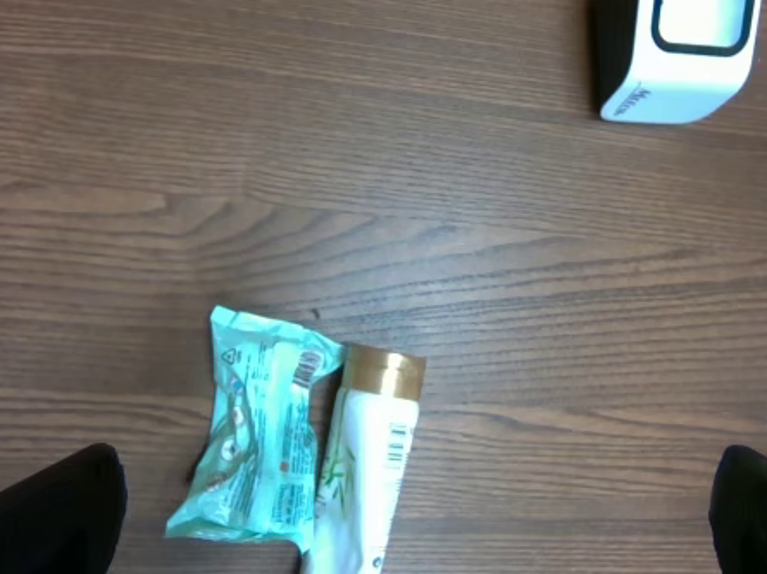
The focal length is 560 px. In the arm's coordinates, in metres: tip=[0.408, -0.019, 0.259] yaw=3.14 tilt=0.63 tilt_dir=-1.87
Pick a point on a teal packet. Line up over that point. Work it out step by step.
Teal packet: pixel (247, 504)
Where the gripper would land: (320, 389)
Error right in the picture: about -0.039 m
Error up in the picture: about -0.060 m
Picture right, in the arm's axes = (cos(yaw), sin(yaw)) = (cos(3.14), sin(3.14)) = (-1.000, 0.002)
Picture up, in the arm's axes = (-sin(yaw), cos(yaw)) = (-0.002, -1.000)
Move = error right * picture right + error up * picture up = -0.039 * (-1.000, 0.002) + (-0.060) * (-0.002, -1.000) = (0.039, 0.060) m
New position = tip + move = (0.408, -0.019) + (0.039, 0.060) = (0.447, 0.041) m
Length of the move = sqrt(0.039^2 + 0.060^2) = 0.072 m
Lined up before the move (within 0.02 m)? 0.072 >= 0.02, so no
